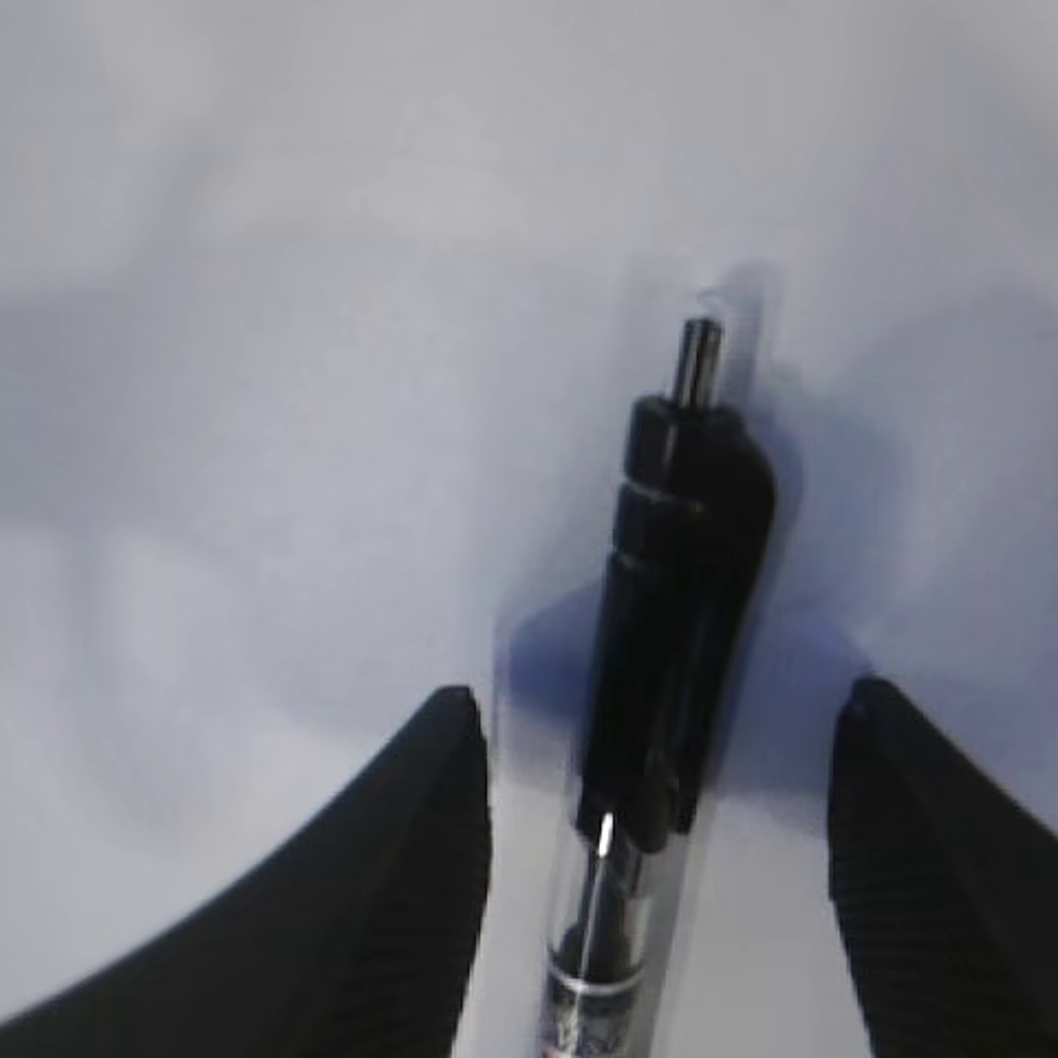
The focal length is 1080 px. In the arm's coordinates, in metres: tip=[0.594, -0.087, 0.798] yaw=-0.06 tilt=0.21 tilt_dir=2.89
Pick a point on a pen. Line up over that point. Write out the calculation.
Pen: at (693, 519)
Where the gripper would land: (655, 713)
Offset right in the image ~ 0.004 m
Offset up in the image ~ 0.026 m
Image right, in the arm's axes = (cos(yaw), sin(yaw)) = (cos(-0.06), sin(-0.06)) = (0.998, -0.060)
Image up, in the arm's axes = (-sin(yaw), cos(yaw)) = (0.060, 0.998)
Move = offset right * image right + offset up * image up = 0.004 * (0.998, -0.060) + 0.026 * (0.060, 0.998) = (0.006, 0.026) m
Target = tip + move = (0.594, -0.087) + (0.006, 0.026) = (0.600, -0.061) m
Length of the move = sqrt(0.006**2 + 0.026**2) = 0.027 m
Lined up to begin with (within 0.02 m)? 0.027 >= 0.02, so no
